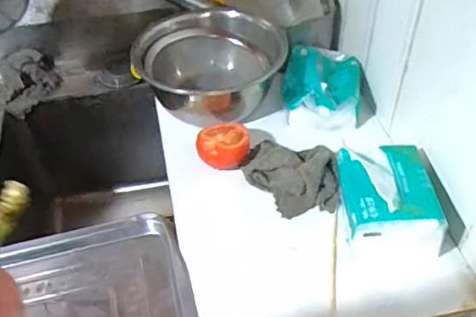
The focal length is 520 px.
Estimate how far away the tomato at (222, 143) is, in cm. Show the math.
Opposite edges: (195, 145), (250, 145)
Physical size ≈ 7.0 cm
Size in the image = 250 − 195 = 55 px
Depth = focal length × physical size / size in the image = 520 × 7.0 / 55 = 66.2 cm
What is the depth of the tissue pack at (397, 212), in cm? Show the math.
Opposite edges: (388, 145), (388, 257)
Physical size ≈ 12.4 cm
Size in the image = 257 − 145 = 112 px
Depth = focal length × physical size / size in the image = 520 × 12.4 / 112 = 57.6 cm
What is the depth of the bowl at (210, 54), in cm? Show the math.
Opposite edges: (130, 57), (288, 45)
Physical size ≈ 22.7 cm
Size in the image = √((288 − 130)² + (57 − 45)²) = 158 px
Depth = focal length × physical size / size in the image = 520 × 22.7 / 158 = 74.7 cm
